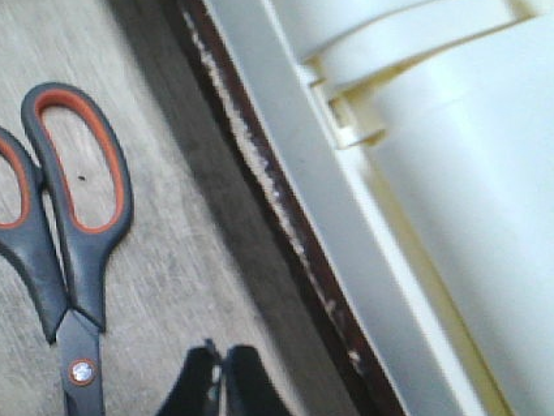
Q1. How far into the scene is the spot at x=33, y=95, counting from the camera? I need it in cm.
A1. The depth is 26.2 centimeters.

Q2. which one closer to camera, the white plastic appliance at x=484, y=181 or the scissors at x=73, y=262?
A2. Pretty sure it's the white plastic appliance.

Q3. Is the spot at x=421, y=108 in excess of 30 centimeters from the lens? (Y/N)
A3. N

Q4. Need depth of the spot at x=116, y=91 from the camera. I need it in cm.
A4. I'd say 28.6 centimeters.

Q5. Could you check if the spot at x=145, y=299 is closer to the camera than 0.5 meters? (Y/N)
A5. Y

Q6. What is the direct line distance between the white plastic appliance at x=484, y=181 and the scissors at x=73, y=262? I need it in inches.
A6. Roughly 6.2 inches.

